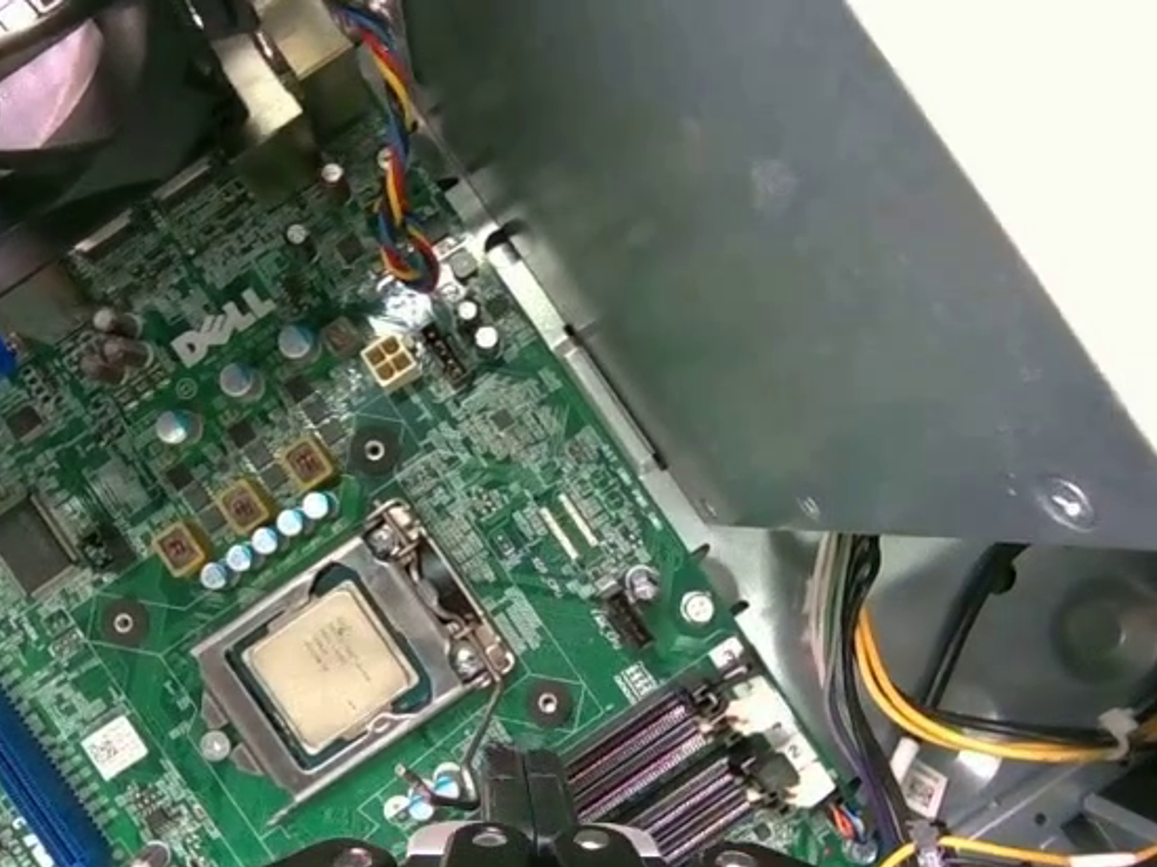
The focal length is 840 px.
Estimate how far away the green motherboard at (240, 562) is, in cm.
20.9
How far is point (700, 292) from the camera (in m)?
0.125
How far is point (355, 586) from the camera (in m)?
0.201
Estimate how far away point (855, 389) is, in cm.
10.0
